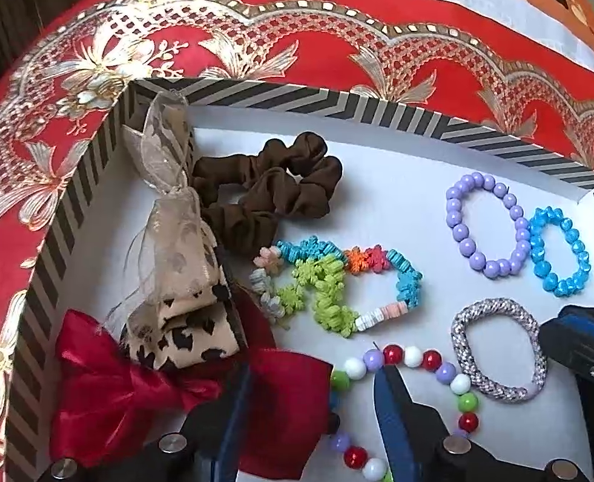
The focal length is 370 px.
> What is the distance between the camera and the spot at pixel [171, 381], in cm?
11.6 cm.
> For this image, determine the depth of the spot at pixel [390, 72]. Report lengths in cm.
25.5 cm.
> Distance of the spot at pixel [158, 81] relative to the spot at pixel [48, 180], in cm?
8.6 cm.
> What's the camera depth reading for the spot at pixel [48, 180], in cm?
18.5 cm.
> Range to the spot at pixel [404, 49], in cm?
25.7 cm.
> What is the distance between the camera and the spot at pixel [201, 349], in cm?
11.8 cm.
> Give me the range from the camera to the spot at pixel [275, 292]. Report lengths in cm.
16.0 cm.
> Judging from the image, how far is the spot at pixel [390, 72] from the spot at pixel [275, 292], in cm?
19.4 cm.
